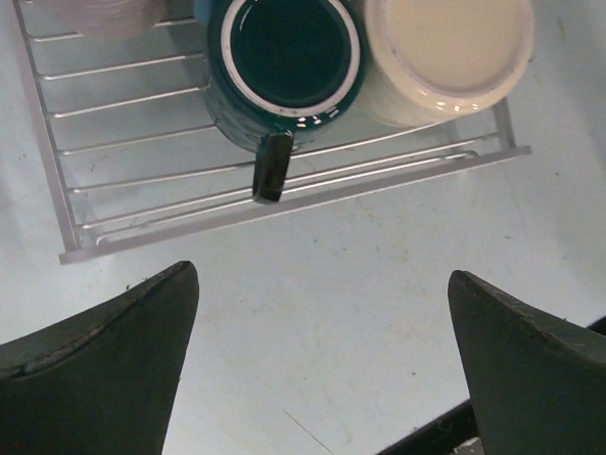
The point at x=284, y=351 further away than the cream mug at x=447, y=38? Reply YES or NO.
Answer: YES
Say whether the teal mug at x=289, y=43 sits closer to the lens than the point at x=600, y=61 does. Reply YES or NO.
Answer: YES
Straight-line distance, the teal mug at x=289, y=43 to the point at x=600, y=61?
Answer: My estimate is 0.342 meters.
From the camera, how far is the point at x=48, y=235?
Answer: About 0.322 meters.
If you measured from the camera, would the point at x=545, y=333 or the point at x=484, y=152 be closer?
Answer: The point at x=545, y=333 is the nearer one.
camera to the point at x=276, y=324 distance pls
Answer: Around 0.352 meters.
